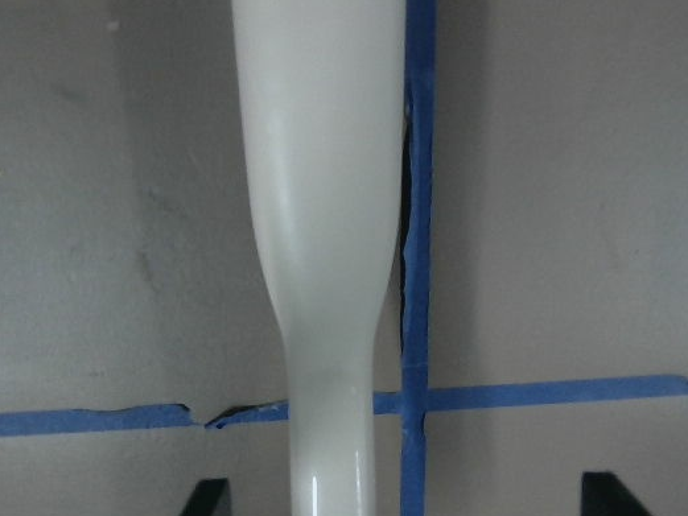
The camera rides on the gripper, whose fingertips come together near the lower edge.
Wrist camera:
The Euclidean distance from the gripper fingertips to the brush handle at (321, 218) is 0.075 m.
